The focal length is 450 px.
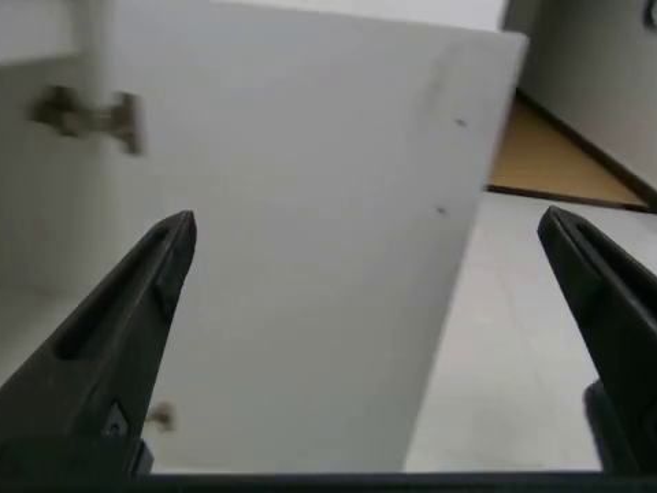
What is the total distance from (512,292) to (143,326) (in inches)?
49.21

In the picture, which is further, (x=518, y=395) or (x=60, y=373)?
(x=518, y=395)

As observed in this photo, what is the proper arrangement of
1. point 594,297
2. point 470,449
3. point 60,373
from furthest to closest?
point 470,449
point 594,297
point 60,373

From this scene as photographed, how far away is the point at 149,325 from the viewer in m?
0.098

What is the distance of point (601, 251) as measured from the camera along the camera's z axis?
0.346 feet

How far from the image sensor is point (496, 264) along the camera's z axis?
1.327 meters

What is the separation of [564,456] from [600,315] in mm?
877

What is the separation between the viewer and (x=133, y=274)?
0.329ft

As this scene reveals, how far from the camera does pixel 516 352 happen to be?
1015mm

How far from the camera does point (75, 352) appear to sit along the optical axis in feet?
0.272

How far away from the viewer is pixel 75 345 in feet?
0.274

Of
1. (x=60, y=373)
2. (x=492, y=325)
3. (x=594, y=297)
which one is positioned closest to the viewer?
(x=60, y=373)

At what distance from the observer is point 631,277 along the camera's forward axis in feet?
0.315

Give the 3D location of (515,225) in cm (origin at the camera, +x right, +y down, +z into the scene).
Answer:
(66.7, -7.7, 156.3)

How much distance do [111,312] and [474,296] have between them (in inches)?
46.56

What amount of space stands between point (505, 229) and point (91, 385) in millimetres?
1606

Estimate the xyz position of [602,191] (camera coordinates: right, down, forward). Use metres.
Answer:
(1.134, -0.230, 1.791)

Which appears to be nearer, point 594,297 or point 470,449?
point 594,297

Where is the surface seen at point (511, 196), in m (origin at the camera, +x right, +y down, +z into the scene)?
(0.751, -0.207, 1.799)

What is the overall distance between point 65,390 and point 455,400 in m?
0.909

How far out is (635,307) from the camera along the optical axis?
8.7cm

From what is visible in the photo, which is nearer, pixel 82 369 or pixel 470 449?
pixel 82 369

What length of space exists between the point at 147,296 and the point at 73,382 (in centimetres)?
2.6
